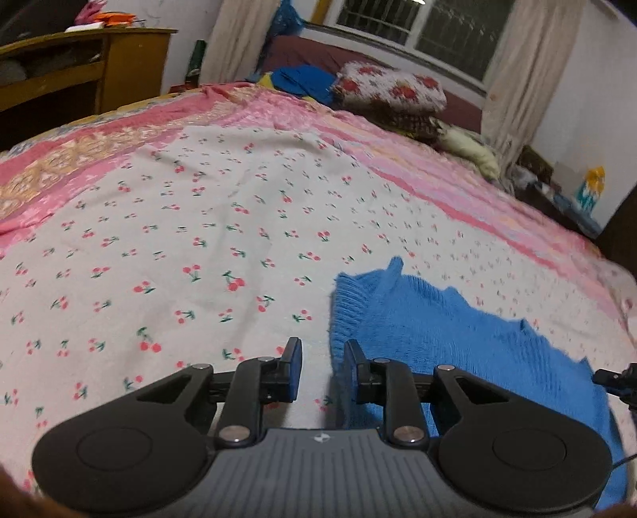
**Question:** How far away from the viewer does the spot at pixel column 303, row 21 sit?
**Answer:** 5.1ft.

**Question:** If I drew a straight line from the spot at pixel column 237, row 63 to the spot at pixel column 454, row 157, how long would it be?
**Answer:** 5.0ft.

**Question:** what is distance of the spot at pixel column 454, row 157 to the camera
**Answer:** 4.5ft.

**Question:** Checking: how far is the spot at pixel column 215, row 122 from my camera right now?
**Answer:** 1.7ft.

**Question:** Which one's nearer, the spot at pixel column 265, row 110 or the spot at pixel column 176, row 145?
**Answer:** The spot at pixel column 176, row 145.

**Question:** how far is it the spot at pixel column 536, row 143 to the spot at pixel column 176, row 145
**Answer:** 7.8ft.

